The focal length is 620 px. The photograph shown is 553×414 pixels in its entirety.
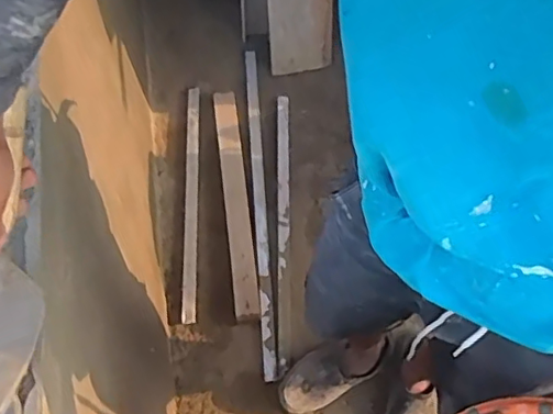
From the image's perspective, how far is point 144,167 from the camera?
1384 mm

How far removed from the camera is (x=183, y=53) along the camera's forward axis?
158.5 cm

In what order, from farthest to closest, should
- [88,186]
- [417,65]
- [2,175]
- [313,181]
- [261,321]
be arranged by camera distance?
1. [313,181]
2. [261,321]
3. [88,186]
4. [2,175]
5. [417,65]

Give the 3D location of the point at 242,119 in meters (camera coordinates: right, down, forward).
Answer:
(-0.088, -0.228, 1.591)

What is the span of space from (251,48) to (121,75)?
0.478 m

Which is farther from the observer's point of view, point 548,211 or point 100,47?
point 100,47

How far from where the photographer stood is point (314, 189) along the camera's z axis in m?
1.508

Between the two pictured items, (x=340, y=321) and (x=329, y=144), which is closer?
(x=340, y=321)

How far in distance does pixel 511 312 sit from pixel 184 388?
0.976 m

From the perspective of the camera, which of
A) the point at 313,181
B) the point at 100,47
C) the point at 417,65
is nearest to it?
the point at 417,65

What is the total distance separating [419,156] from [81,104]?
1020 mm

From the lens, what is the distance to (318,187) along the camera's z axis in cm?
151.0

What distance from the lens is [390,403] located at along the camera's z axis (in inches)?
50.39

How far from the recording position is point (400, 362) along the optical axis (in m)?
1.326

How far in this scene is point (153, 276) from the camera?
1447 mm

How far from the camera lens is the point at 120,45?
1288mm

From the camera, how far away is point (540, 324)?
1.624 feet

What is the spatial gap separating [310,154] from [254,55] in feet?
1.114

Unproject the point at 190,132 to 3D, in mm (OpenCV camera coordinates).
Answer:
(-222, -194, 1586)

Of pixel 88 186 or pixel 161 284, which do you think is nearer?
pixel 88 186

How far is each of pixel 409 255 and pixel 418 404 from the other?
828 millimetres

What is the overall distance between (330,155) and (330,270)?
84.0 cm

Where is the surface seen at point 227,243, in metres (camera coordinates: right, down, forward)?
(-0.117, 0.085, 1.450)
